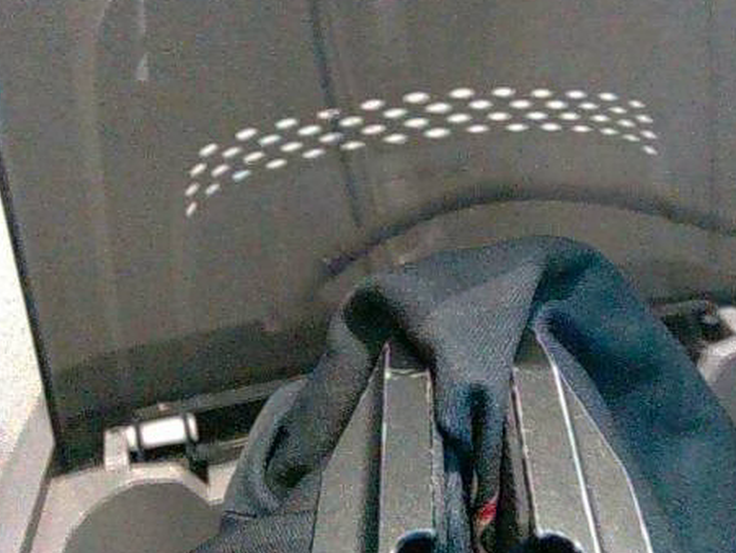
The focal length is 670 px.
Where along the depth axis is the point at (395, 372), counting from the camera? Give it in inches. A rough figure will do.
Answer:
3in
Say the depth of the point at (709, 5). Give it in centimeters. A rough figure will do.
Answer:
37cm
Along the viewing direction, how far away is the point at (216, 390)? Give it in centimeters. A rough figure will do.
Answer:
34cm
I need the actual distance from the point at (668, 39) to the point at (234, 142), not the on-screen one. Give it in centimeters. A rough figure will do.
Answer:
25cm
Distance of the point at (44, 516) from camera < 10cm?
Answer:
no
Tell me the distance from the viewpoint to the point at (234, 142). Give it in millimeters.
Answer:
319mm
